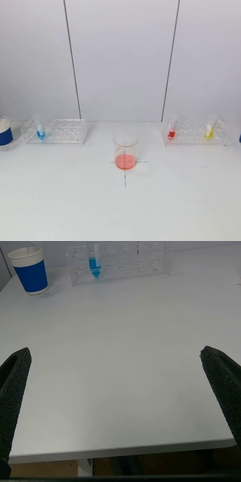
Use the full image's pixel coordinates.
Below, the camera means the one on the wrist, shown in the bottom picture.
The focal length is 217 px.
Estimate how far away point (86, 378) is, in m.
0.29
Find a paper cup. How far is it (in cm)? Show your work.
Pixel: (29, 269)
Edge pixels: (16, 273), (45, 268)
Span in pixels = √((45 − 16)² + (273 − 268)²) = 29 px
Actual span ≈ 6.6 cm
Depth = focal length × actual span / span in pixels = 217 × 6.6 / 29 = 49.4 cm
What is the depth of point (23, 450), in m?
0.23
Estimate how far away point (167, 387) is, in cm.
26.5
